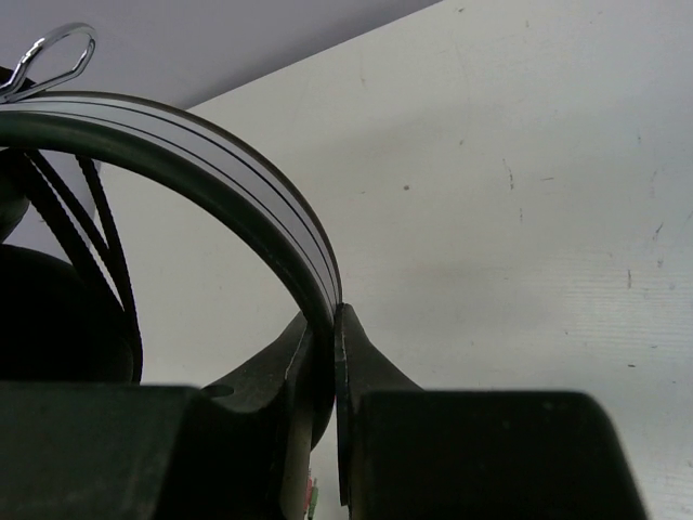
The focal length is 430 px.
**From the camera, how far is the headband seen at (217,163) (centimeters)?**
11 cm

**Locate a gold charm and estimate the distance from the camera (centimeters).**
not in this picture

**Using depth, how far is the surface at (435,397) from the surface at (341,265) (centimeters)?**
47 cm

